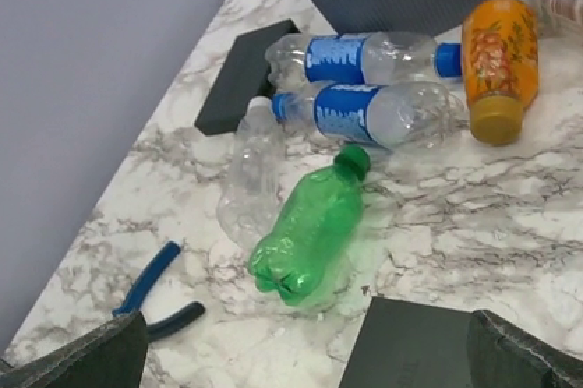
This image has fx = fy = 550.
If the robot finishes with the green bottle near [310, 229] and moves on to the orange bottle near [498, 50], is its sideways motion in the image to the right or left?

right

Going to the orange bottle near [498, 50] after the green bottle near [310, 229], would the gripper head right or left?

right

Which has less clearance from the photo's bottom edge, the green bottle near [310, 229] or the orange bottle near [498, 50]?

the green bottle

